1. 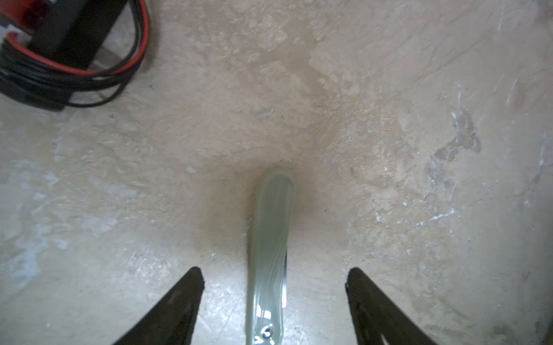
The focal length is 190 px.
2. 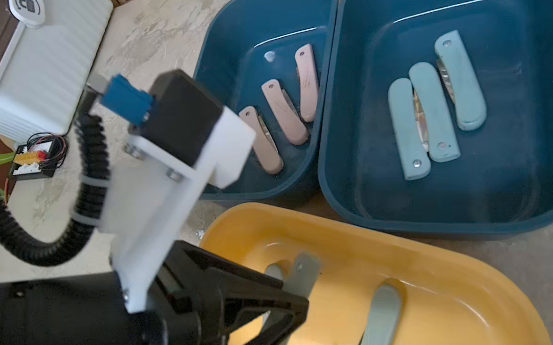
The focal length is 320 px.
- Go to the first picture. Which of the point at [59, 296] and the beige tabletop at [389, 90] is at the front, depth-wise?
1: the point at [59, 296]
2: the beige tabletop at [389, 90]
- 1: the point at [59, 296]
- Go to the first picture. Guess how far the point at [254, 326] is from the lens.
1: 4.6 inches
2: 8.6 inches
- 1: 4.6 inches
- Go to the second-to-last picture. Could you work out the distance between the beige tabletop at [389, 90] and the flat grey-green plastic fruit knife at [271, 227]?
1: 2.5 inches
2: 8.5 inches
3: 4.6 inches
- 3: 4.6 inches
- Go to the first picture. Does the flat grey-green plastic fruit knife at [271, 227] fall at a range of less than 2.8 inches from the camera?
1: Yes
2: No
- 2: No
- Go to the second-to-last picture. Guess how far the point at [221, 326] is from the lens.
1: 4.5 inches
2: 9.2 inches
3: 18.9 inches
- 1: 4.5 inches
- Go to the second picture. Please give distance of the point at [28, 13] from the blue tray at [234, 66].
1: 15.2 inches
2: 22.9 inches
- 1: 15.2 inches
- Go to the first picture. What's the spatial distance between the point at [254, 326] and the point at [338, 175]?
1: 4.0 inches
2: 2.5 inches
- 1: 4.0 inches
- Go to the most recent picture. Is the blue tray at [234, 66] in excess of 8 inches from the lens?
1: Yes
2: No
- 1: Yes
